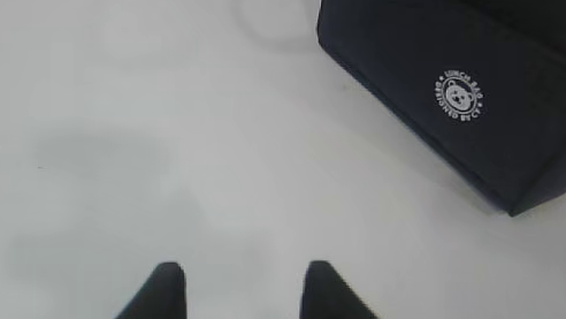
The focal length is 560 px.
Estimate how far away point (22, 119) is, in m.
0.465
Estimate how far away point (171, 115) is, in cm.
45.0
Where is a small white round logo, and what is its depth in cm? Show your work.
Pixel: (459, 96)
Opposite edges: (440, 76), (479, 115)
Apparent span = sqrt((479 - 440)^2 + (115 - 76)^2) = 55 px
True span ≈ 3.3 cm
Depth = focal length * true span / apparent span = 560 * 3.3 / 55 = 33.6 cm
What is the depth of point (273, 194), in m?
0.401
